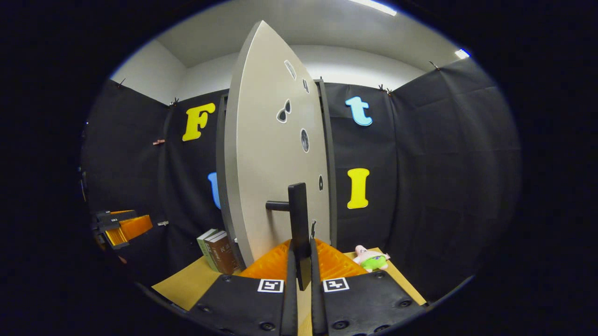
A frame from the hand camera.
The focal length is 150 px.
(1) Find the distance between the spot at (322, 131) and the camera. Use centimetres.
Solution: 41.9 centimetres
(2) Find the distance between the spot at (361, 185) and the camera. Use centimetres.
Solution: 101.8 centimetres
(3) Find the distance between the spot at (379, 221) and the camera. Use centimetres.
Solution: 103.5 centimetres
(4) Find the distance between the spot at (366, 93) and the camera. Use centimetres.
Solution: 101.1 centimetres
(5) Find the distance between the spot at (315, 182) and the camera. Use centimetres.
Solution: 30.9 centimetres
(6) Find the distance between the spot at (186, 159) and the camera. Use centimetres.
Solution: 72.4 centimetres
